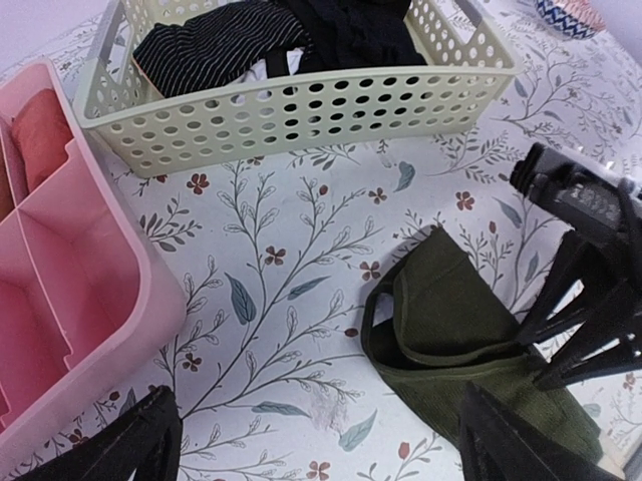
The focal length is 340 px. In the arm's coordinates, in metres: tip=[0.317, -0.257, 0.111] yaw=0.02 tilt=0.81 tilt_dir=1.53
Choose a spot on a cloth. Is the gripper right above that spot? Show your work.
Cloth: pixel (448, 333)
Spot straight below the gripper: (308, 384)
Gap right in the picture ≈ 0.087 m
Gap up in the picture ≈ 0.029 m
Picture right, in the arm's axes = (cos(yaw), sin(yaw)) = (cos(0.02), sin(0.02)) = (1.000, 0.020)
Picture up, in the arm's axes = (-sin(yaw), cos(yaw)) = (-0.020, 1.000)
Move = gap right × picture right + gap up × picture up = 0.087 × (1.000, 0.020) + 0.029 × (-0.020, 1.000) = (0.086, 0.031) m
New position = tip + move = (0.317, -0.257) + (0.086, 0.031) = (0.403, -0.226) m
Length of the move = √(0.086² + 0.031²) = 0.091 m
Lined up (within 0.02 m)? 0.091 ≥ 0.02, so no
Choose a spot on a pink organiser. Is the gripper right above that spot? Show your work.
Pink organiser: pixel (92, 300)
Spot straight below the gripper: (308, 384)
Gap right in the picture ≈ -0.143 m
Gap up in the picture ≈ 0.043 m
Picture right, in the arm's axes = (cos(yaw), sin(yaw)) = (cos(0.02), sin(0.02)) = (1.000, 0.020)
Picture up, in the arm's axes = (-sin(yaw), cos(yaw)) = (-0.020, 1.000)
Move = gap right × picture right + gap up × picture up = -0.143 × (1.000, 0.020) + 0.043 × (-0.020, 1.000) = (-0.144, 0.040) m
New position = tip + move = (0.317, -0.257) + (-0.144, 0.040) = (0.173, -0.217) m
Length of the move = √((-0.144)² + 0.040²) = 0.149 m
Lined up (within 0.02 m)? 0.149 ≥ 0.02, so no
